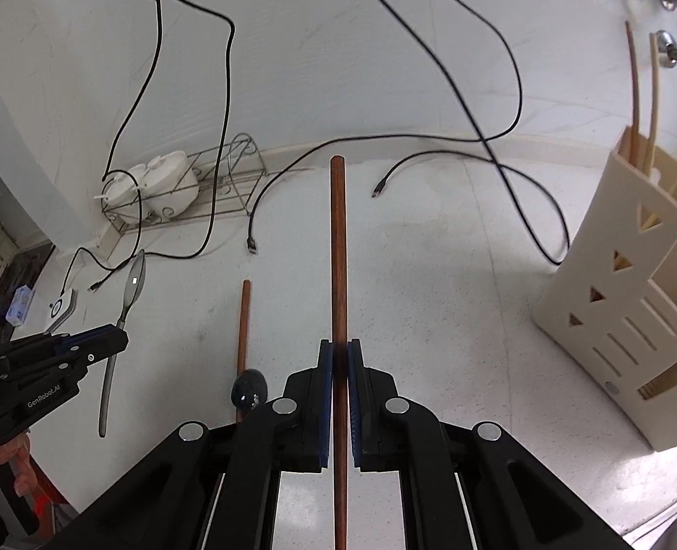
Q1. Does the surface at x=110, y=231 lie beyond 100 centimetres of the camera?
A1. no

Q2. If I'm looking through this camera, how far away is the surface at x=357, y=493 in cm?
A2. 17.9 centimetres

Q3. For this image, determine the depth of the surface at x=484, y=160. In cm, please.
A3. 36.3 centimetres

